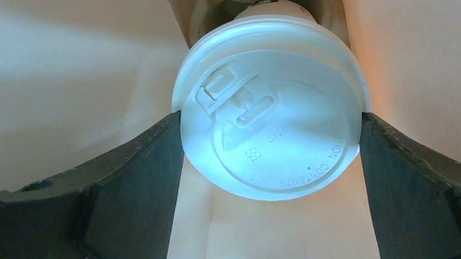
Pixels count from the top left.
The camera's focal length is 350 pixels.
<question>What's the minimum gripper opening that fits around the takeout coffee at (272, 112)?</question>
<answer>about 7.7 centimeters</answer>
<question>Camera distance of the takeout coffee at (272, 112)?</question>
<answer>about 13.4 centimeters</answer>
